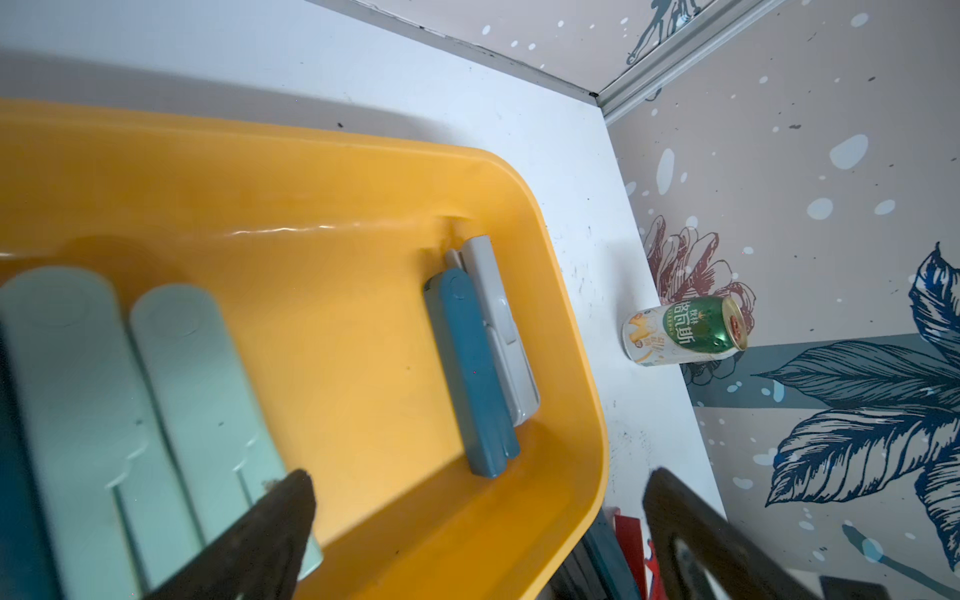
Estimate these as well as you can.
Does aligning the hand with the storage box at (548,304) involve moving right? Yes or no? yes
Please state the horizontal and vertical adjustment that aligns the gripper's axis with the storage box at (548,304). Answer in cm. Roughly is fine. 6 cm to the right, 4 cm down
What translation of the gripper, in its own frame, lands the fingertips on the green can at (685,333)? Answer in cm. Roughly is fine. 22 cm to the right, 11 cm down, 24 cm forward
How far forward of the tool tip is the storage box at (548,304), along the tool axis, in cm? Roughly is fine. approximately 17 cm
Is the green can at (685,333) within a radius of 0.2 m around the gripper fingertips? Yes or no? no
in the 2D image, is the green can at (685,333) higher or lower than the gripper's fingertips higher
